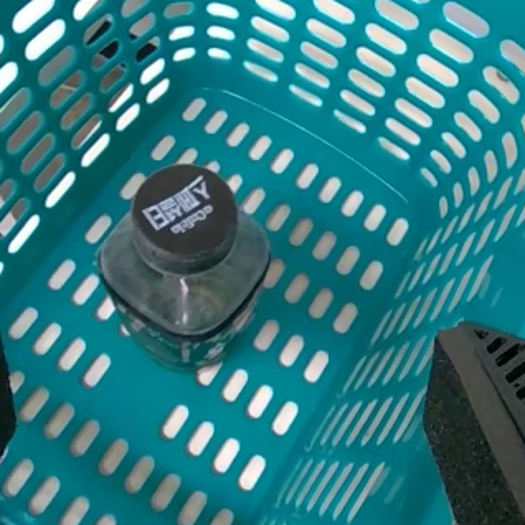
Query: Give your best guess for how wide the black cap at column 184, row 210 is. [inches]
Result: 1.5
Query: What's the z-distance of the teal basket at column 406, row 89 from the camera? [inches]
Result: 14.8
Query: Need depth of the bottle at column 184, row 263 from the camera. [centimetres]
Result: 23.8
